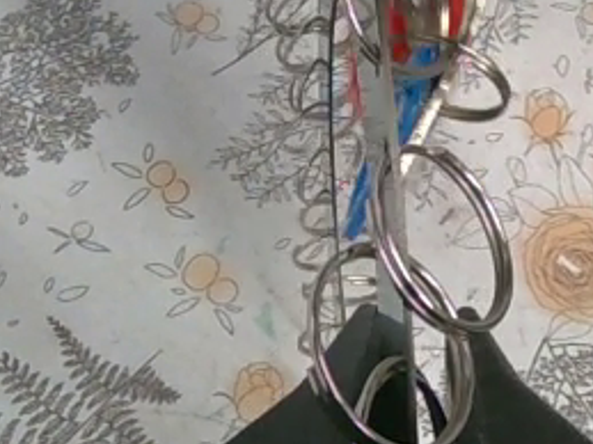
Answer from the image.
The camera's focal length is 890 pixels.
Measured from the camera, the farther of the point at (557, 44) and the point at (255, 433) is the point at (557, 44).
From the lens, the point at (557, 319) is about 29.6 centimetres away.
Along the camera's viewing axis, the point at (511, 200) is 30.7 centimetres out.
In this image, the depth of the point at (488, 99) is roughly 31.6 centimetres.
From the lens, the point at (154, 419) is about 29.2 centimetres away.
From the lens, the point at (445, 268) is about 30.2 centimetres away.
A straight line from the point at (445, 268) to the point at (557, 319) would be 4.2 centimetres long.
